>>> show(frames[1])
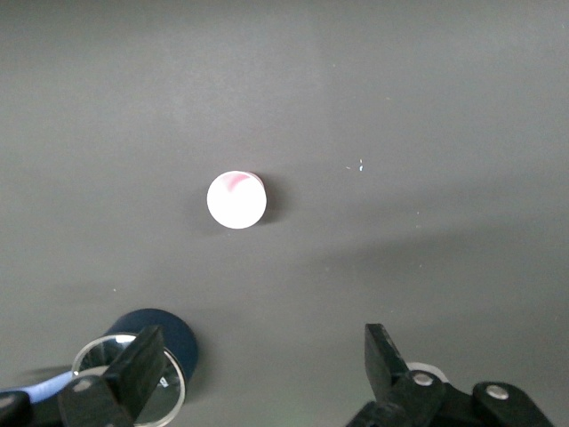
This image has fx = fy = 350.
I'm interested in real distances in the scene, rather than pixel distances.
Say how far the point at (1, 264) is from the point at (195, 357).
35.4 centimetres
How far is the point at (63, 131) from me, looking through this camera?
50.7 centimetres
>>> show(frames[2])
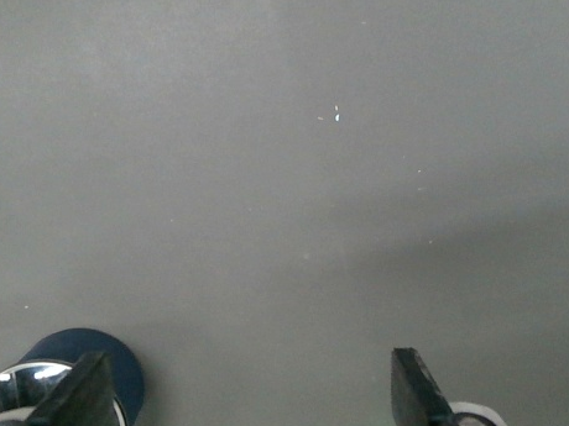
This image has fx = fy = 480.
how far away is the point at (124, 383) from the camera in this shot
56.3 centimetres
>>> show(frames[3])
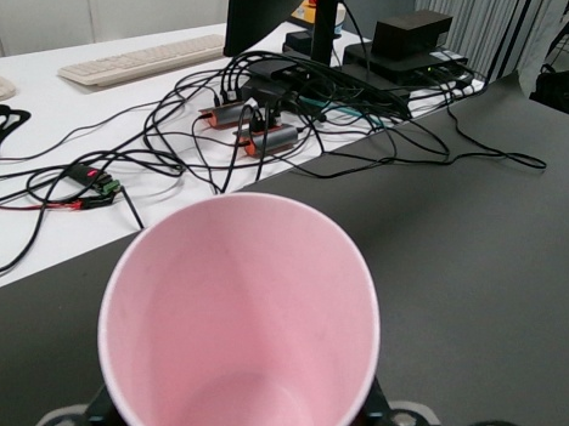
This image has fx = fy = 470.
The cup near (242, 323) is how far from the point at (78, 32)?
223.1 centimetres
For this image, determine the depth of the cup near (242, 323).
17.4 centimetres
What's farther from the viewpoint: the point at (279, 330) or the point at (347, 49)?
The point at (347, 49)
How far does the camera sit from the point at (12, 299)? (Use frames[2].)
58.7 centimetres
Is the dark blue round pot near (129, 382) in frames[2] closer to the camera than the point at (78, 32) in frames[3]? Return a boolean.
True
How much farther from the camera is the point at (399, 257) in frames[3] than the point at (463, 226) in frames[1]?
8.0 centimetres
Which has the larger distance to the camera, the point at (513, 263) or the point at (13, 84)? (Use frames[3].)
The point at (13, 84)
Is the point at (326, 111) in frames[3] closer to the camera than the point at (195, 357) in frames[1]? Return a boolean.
False
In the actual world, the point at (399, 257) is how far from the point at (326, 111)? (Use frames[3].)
40.1 centimetres
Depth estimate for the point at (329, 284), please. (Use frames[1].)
54.9 centimetres
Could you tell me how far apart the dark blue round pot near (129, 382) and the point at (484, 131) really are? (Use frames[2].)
50.4 centimetres
